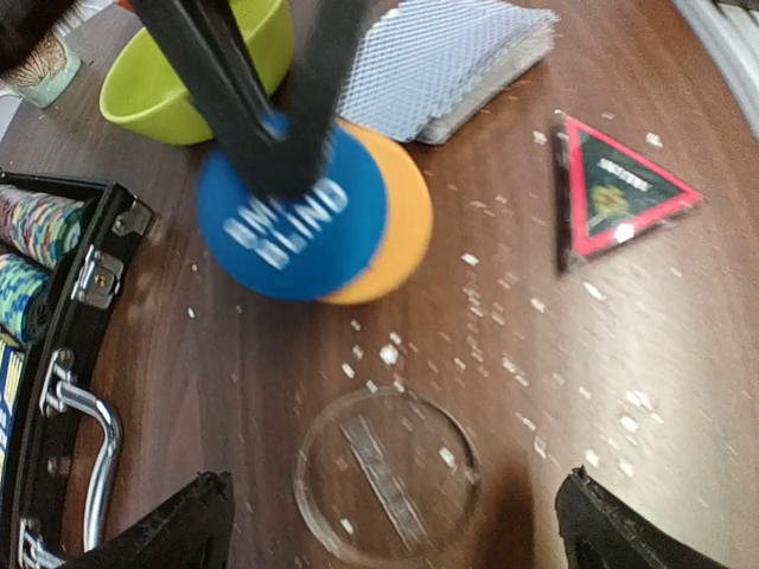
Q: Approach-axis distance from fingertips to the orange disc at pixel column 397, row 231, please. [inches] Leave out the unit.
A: 1.3
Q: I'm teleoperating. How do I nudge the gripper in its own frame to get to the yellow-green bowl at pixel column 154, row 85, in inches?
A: left: 5.5, up: 4.7 and forward: 5.9
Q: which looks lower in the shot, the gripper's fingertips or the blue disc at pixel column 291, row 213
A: the gripper's fingertips
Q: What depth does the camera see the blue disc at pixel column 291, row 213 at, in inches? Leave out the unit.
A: 3.7
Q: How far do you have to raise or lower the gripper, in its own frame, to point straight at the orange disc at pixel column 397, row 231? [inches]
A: up: 2.4
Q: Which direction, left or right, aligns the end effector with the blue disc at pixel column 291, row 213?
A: left
